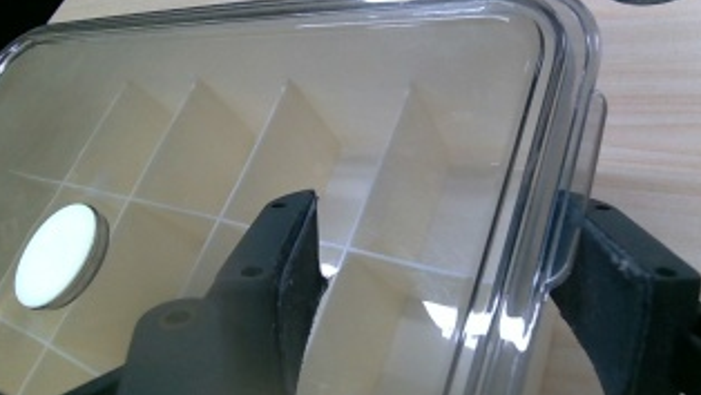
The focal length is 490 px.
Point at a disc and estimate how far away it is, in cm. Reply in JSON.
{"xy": [59, 257], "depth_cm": 14.9}
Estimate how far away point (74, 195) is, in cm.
22.8
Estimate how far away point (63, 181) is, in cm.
23.6
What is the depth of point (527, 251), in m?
0.091
